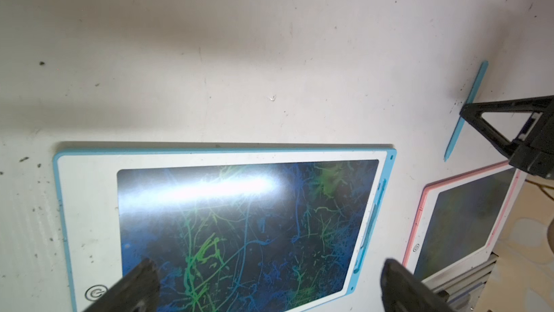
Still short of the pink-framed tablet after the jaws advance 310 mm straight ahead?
No
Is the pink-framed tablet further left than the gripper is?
No
